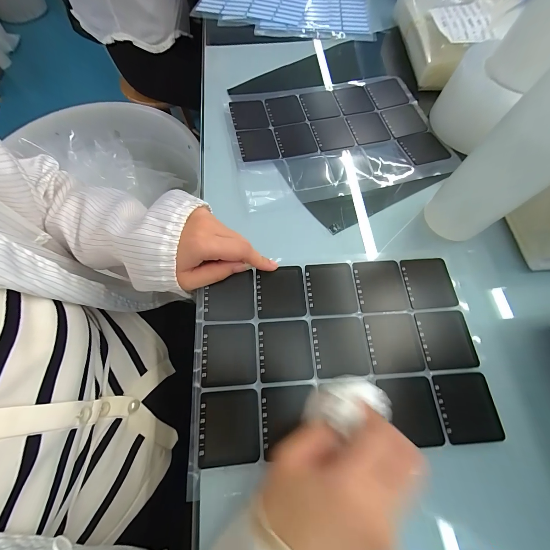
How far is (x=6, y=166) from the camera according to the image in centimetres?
22.0

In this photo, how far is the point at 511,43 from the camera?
28.2 centimetres

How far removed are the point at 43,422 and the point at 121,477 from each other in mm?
123

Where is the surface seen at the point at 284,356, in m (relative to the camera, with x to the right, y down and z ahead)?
(0.009, 0.078, 0.237)

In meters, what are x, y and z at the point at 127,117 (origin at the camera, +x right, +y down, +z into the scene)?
(-0.398, -0.424, 0.668)

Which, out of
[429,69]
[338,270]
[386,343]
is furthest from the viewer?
[429,69]

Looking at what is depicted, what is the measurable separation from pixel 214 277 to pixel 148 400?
0.608 ft

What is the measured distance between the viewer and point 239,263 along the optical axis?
245 mm

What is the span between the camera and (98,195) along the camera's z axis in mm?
284

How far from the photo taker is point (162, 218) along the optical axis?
0.728ft

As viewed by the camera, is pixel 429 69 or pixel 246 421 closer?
pixel 246 421

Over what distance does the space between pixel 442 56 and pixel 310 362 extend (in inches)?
17.28

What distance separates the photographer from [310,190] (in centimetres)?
30.4

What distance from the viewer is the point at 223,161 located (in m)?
0.339

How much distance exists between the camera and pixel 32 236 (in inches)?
9.84

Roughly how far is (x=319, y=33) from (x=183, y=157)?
0.433 metres

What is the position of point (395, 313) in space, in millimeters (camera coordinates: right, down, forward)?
(122, 39, 252)

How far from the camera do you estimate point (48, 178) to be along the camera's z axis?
0.297m

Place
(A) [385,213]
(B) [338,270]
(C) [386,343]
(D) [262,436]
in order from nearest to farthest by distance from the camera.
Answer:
(D) [262,436]
(C) [386,343]
(B) [338,270]
(A) [385,213]

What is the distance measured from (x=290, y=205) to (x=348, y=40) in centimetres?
35.5

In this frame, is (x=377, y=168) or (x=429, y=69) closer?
(x=377, y=168)

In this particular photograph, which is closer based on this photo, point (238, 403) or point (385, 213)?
point (238, 403)
